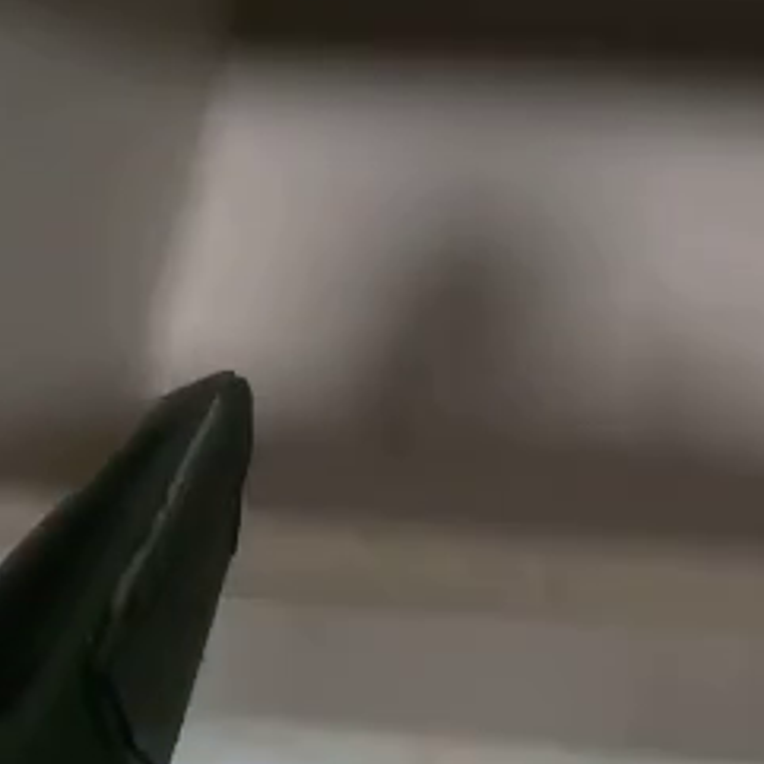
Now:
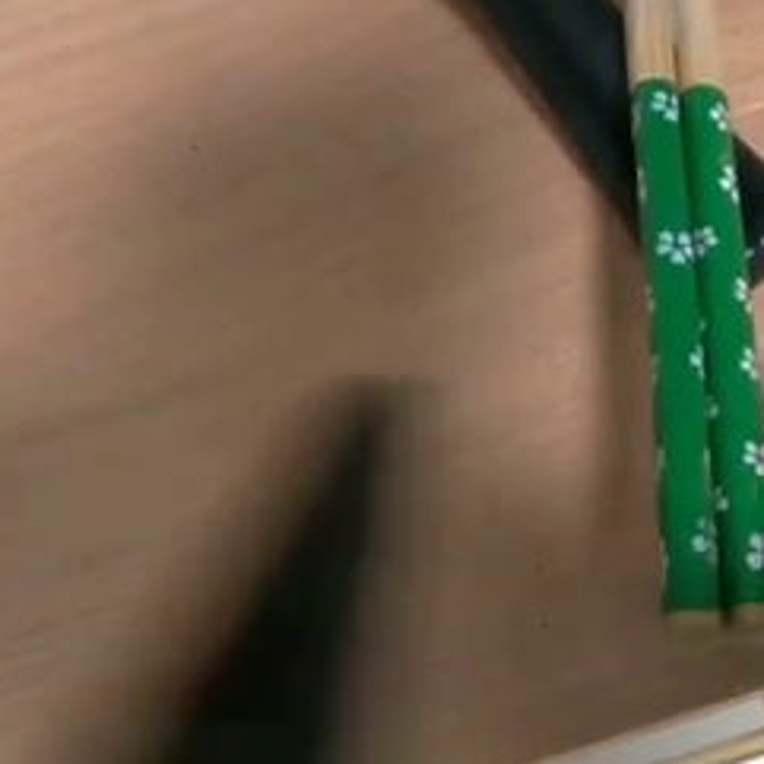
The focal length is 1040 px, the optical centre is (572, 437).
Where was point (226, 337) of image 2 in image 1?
out of view
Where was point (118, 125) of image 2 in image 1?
out of view
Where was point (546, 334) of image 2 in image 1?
out of view
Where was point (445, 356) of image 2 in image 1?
out of view
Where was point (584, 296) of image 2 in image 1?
out of view
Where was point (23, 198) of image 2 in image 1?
out of view
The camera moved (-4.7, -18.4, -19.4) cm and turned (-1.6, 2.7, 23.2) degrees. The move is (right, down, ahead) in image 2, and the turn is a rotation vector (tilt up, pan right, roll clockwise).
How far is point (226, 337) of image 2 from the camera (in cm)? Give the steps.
Match in image 1: out of view, so can't triangulate
Estimated depth ≈ 16.8 cm
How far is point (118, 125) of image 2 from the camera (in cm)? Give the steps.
Match in image 1: out of view, so can't triangulate
Estimated depth ≈ 18.4 cm
